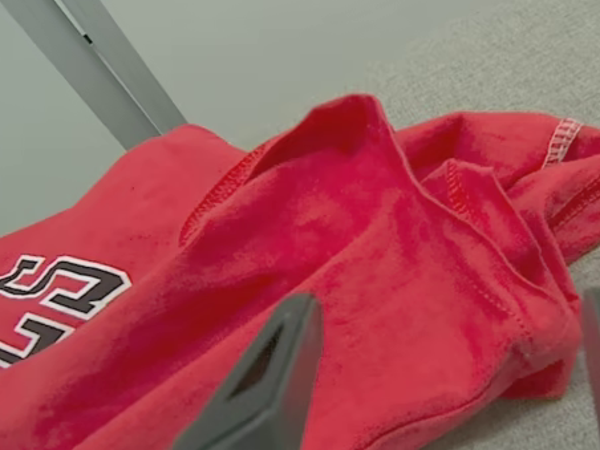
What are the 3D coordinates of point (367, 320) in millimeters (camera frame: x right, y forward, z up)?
(19, 183, -27)

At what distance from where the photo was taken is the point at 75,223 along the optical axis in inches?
12.52

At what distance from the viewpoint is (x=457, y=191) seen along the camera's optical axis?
0.185 metres

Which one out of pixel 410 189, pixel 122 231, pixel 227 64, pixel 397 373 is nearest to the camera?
pixel 397 373

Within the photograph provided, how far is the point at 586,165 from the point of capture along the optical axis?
18.7 cm

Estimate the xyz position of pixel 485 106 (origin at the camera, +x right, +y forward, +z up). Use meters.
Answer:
(0.082, 0.282, 0.052)

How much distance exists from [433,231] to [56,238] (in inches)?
7.81

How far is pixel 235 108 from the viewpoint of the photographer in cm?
73.4

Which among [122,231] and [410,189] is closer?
[410,189]

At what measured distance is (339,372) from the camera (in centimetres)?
18.1

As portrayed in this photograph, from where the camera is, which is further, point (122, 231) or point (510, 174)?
point (122, 231)

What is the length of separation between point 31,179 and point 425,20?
1.499 ft

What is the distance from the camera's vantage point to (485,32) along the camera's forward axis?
1.162 feet

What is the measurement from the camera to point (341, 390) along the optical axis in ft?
0.584

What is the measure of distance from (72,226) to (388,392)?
0.197m

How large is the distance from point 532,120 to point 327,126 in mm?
67

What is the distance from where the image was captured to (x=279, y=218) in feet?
0.686

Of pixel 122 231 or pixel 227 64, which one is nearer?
pixel 122 231

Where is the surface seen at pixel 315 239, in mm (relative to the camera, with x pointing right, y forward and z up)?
(6, 207, -5)

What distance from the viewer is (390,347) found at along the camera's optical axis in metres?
0.176

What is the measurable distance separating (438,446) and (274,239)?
80mm

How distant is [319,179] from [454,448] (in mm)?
93

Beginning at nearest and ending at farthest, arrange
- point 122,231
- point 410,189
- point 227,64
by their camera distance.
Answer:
point 410,189, point 122,231, point 227,64
